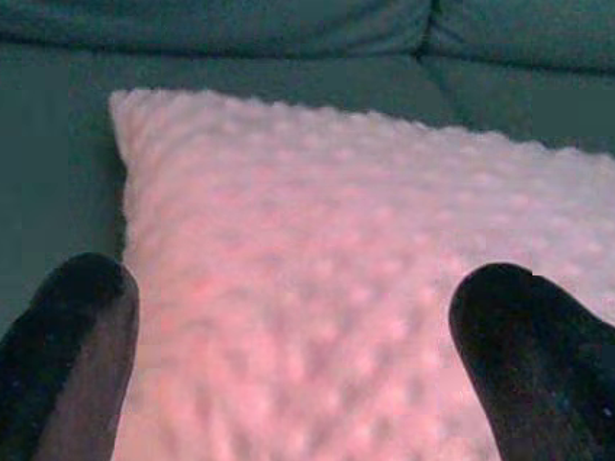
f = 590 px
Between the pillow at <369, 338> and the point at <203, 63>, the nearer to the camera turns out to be the pillow at <369, 338>.
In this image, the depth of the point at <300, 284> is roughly 9.0 in.
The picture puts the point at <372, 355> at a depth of 8.8 in.
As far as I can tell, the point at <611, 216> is 11.3 in from the camera.
